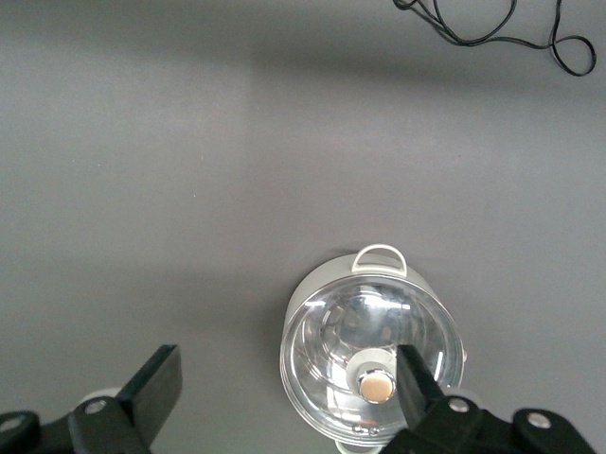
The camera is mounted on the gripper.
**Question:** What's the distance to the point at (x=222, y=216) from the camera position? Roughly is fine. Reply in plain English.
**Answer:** 592 millimeters.

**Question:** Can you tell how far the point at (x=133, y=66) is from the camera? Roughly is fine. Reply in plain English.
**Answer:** It's roughly 565 millimeters from the lens.

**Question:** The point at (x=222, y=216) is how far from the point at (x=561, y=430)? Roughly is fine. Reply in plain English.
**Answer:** Approximately 544 millimeters.

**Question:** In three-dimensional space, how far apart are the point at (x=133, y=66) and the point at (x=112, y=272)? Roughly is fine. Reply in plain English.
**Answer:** About 335 millimeters.

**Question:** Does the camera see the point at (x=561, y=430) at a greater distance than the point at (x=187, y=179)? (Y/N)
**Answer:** N.

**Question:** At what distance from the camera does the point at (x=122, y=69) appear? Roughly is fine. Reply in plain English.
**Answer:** The depth is 566 millimeters.

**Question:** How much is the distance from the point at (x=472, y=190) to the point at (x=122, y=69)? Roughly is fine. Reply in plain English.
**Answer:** My estimate is 580 millimeters.

